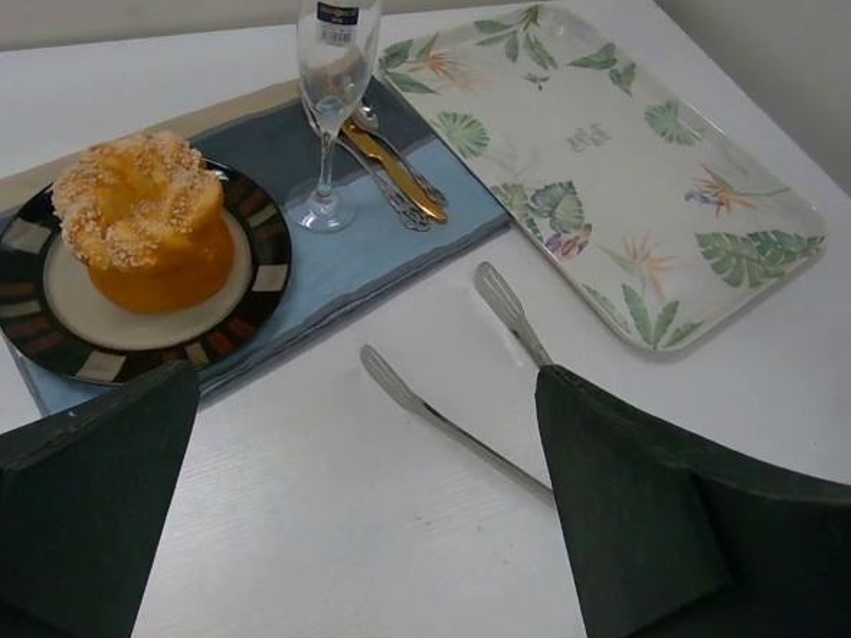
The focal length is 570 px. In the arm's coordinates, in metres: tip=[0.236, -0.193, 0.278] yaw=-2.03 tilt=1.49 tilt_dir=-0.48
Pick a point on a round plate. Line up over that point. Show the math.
Round plate: pixel (52, 314)
Where the gripper would land: (317, 562)
Gap right in the picture ≈ -0.205 m
Gap up in the picture ≈ 0.157 m
Picture right, in the arm's axes = (cos(yaw), sin(yaw)) = (cos(-2.03), sin(-2.03)) = (-0.443, -0.896)
Picture up, in the arm's axes = (-sin(yaw), cos(yaw)) = (0.896, -0.443)
Move = gap right × picture right + gap up × picture up = -0.205 × (-0.443, -0.896) + 0.157 × (0.896, -0.443) = (0.231, 0.114) m
New position = tip + move = (0.236, -0.193) + (0.231, 0.114) = (0.467, -0.079) m
Distance to move = √(0.231² + 0.114²) = 0.258 m
Lined up before moving (within 0.02 m)? 0.258 ≥ 0.02, so no
